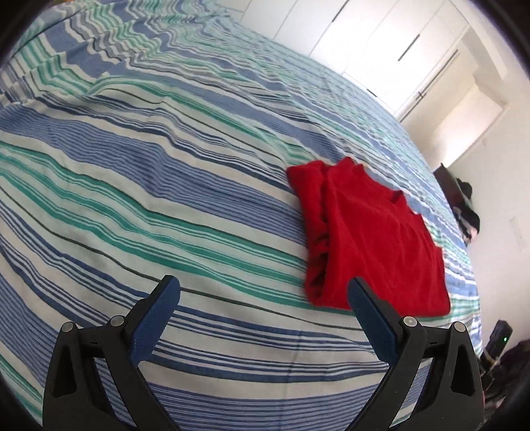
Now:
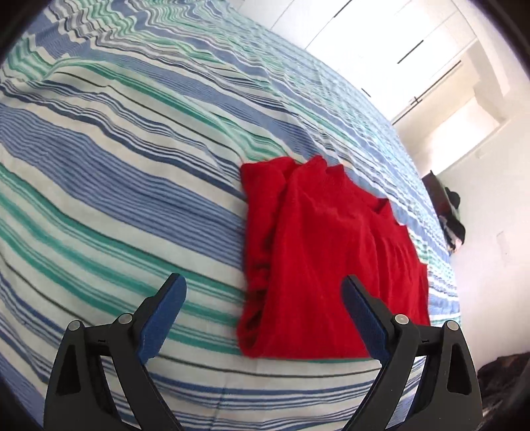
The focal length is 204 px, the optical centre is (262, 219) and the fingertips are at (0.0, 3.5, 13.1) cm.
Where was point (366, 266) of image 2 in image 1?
[394, 247]
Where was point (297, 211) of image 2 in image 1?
[336, 202]
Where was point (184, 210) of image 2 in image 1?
[251, 202]
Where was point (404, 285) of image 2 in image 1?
[425, 265]
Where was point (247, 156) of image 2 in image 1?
[288, 161]
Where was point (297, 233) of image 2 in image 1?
[338, 218]
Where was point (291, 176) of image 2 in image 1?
[327, 175]
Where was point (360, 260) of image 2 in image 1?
[388, 242]
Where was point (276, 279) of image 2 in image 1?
[332, 251]
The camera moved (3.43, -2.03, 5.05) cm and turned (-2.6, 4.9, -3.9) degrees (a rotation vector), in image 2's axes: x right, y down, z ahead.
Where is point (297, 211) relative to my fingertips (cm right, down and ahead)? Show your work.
Same point in image 1: (336, 202)
Lens distortion: too large to triangulate
Depth by eye ≈ 19.6 cm
Right of the camera = (x - centre x) * depth / focal length = (297 - 262) * 19.6 / 204 = 3.4 cm
Down from the camera = (y - centre y) * depth / focal length = (211 - 219) * 19.6 / 204 = -0.8 cm
From the fingertips = (right, down, depth) - fingertips = (3.4, -0.8, 19.6) - (0.0, 3.5, 13.1) = (3.4, -4.3, 6.5) cm
Would closing now pinch that exact spot? no
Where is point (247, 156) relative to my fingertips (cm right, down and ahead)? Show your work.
Same point in image 1: (288, 161)
Lens distortion: small
Corrected for the turn = (288, 161) rotated by (2.6, -4.9, 3.9) degrees = (275, 153)
Disparity in x = 275 - 247 = 28 px
Pixels from centre = 275 - 262 = 13 px
Depth = (focal length * move right - pixels from centre * move ahead) / disparity = (204 * 3.43 - 13 * 5.05) / 28 = (699.72 - 65.65) / 28 = 634.07 / 28 = 22.6 cm
Right of the camera ≈ -1.7 cm
Down from the camera ≈ -7.2 cm
From the fingertips = (right, down, depth) - fingertips = (-1.7, -7.2, 22.6) - (0.0, 3.5, 13.1) = (-1.7, -10.7, 9.5) cm
Would closing now pinch that exact spot? no
